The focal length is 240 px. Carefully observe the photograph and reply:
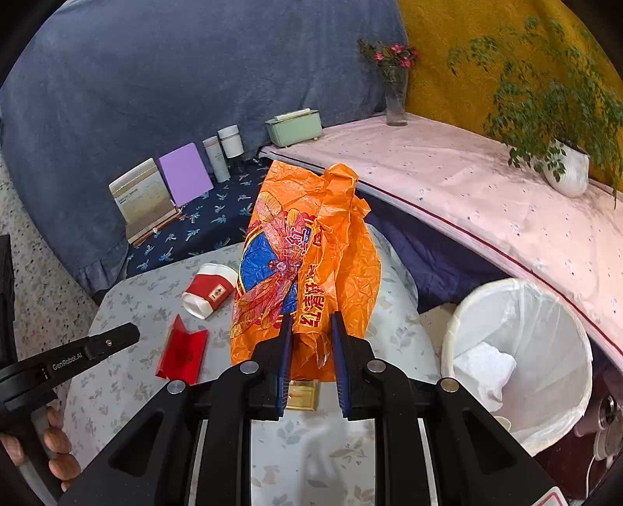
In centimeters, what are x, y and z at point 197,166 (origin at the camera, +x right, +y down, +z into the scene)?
(-44.9, -37.3, 81.1)

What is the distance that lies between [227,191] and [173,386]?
0.83 metres

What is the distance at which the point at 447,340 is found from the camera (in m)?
0.23

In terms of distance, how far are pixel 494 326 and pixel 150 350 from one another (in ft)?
1.87

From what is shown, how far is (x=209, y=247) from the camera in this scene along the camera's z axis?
2.083 feet

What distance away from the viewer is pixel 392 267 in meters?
0.36

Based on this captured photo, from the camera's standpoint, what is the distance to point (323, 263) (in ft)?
0.45

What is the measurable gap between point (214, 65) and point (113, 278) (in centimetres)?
92.0

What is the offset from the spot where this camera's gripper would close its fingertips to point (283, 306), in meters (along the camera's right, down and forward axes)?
(-0.018, -0.011, 0.005)

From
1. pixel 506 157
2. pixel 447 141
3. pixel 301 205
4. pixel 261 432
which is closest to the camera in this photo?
pixel 301 205

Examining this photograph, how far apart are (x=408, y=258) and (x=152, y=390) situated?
729 millimetres

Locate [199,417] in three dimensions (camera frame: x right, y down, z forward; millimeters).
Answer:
(-38, 52, 62)

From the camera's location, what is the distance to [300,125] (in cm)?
77.5

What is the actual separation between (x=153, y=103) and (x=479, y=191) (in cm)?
104.8

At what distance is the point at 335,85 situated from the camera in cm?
86.9

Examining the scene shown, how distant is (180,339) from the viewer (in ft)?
0.94

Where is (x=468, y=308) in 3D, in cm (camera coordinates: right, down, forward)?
(19.7, 6.0, 25.8)

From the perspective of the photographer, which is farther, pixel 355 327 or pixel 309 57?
pixel 309 57

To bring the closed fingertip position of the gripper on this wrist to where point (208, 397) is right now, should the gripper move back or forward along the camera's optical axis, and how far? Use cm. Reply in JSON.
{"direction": "back", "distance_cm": 6.3}

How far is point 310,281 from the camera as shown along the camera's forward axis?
0.427ft

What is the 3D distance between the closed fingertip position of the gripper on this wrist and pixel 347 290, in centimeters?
3.0

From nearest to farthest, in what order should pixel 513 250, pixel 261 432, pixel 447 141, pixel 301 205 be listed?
pixel 301 205 < pixel 261 432 < pixel 513 250 < pixel 447 141

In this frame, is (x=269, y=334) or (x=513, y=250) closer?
(x=269, y=334)

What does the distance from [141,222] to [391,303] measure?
0.83m

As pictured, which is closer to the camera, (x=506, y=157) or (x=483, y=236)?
(x=483, y=236)

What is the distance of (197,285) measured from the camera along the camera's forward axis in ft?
1.15

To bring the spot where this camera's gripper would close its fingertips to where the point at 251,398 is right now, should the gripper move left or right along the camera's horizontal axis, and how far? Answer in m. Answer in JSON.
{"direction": "left", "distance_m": 0.020}
